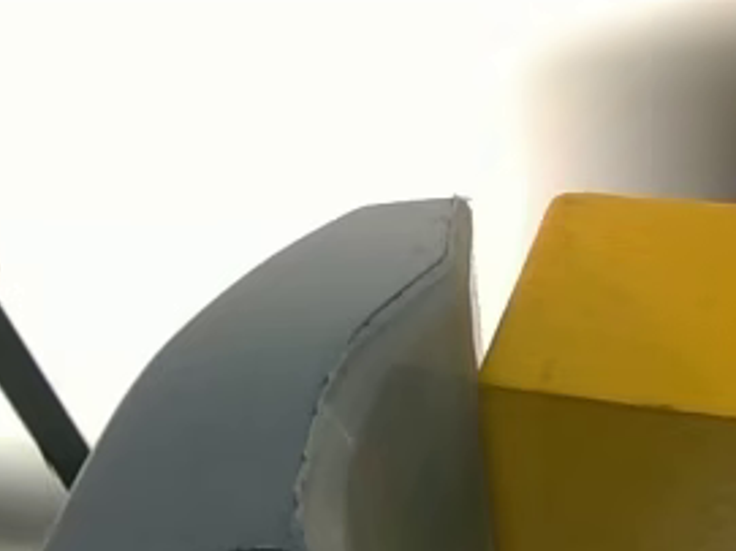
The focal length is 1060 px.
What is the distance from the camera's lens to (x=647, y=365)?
106 millimetres

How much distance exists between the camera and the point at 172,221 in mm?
277

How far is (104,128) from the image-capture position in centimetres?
26.6

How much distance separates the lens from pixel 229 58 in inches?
9.54

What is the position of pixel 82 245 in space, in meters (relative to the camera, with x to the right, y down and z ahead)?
(-0.075, -0.008, 0.292)

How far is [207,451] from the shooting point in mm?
84

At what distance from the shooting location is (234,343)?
9.5 cm

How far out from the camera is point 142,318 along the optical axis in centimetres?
30.1

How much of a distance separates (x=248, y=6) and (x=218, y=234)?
64 millimetres

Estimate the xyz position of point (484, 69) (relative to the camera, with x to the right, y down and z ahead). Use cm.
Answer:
(2.5, -4.3, 22.3)

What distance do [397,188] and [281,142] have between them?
29mm

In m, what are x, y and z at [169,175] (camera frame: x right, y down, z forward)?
(-0.048, -0.025, 0.268)

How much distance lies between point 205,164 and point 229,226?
0.02 metres

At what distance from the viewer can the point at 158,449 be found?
0.282 ft

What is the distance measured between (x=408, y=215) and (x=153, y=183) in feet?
0.56

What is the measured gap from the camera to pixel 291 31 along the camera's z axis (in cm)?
23.3
